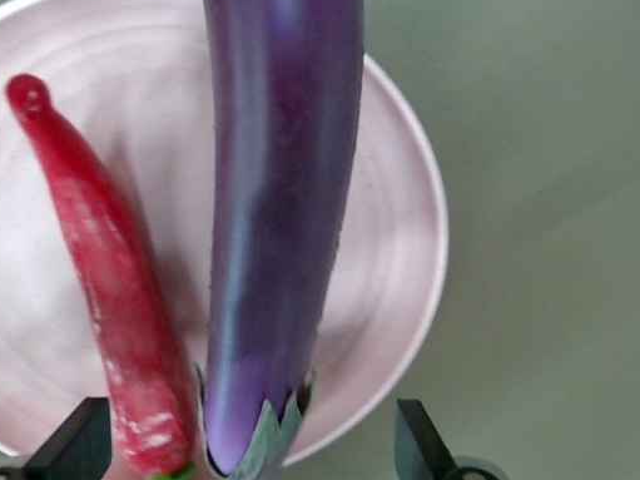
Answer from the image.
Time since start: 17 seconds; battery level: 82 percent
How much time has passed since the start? 17 seconds have passed since the start.
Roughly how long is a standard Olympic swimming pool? 50 metres
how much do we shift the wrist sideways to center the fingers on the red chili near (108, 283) Left: 2.0 in.
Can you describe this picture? A long purple eggplant and a red chili pepper lie over a pale pink plate on a grey-green surface, with two dark gripper fingers at the bottom edge.
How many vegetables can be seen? Two
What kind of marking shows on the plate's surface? Faint circular rings
